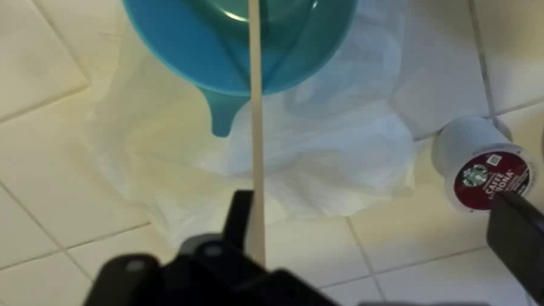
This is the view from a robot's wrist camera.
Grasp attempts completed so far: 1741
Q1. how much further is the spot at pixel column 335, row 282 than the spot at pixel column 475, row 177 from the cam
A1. That's about 12 cm.

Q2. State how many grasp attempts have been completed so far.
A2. 1741 grasp attempts

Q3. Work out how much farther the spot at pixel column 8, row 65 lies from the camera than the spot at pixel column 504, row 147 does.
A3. That's about 5 cm.

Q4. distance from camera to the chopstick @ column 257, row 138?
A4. 20 cm.

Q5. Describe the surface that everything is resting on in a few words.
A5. Pale tiled surface

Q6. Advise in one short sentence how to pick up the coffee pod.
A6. Grip it gently by its sides so the cup isn't crushed and the lid isn't pierced.

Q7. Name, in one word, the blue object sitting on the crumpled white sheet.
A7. Bowl

